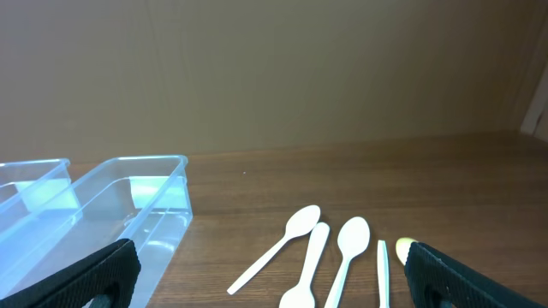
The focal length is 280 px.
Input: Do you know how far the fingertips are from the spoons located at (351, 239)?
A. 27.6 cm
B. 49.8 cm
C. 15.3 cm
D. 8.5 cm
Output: A.
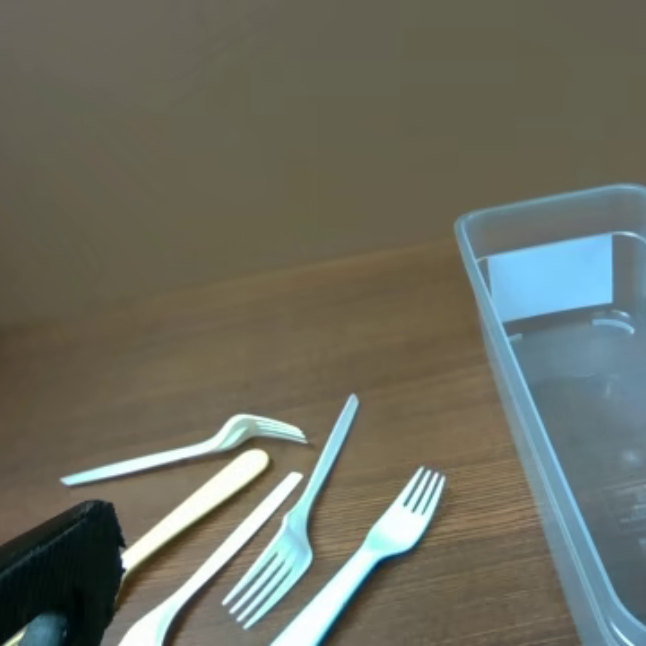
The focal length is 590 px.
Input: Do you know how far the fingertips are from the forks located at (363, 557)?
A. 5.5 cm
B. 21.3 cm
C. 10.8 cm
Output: B.
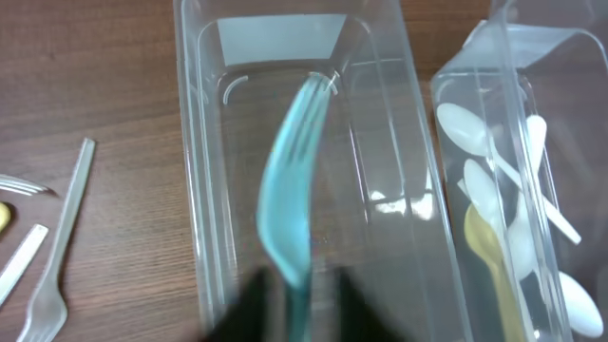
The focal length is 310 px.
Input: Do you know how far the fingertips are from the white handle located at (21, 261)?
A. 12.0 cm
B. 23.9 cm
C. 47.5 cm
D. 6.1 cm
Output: B.
